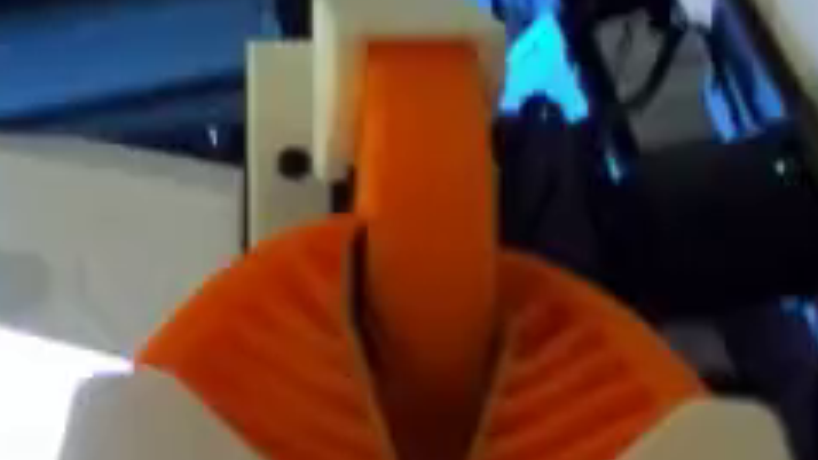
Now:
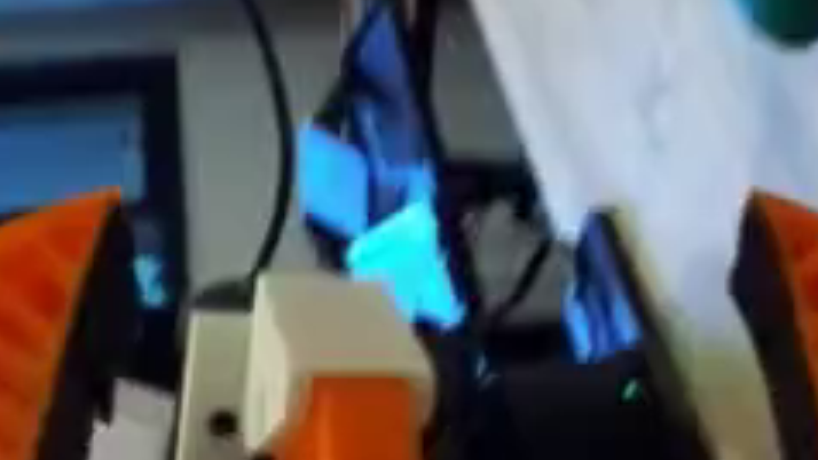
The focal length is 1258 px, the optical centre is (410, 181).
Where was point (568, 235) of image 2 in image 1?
[699, 16]
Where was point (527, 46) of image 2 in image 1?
out of view
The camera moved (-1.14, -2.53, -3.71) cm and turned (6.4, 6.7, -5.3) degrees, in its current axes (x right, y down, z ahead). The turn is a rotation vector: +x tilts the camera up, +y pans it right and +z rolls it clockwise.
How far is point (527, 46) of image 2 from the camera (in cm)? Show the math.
In image 1: out of view, so can't triangulate
Depth ≈ 71.3 cm
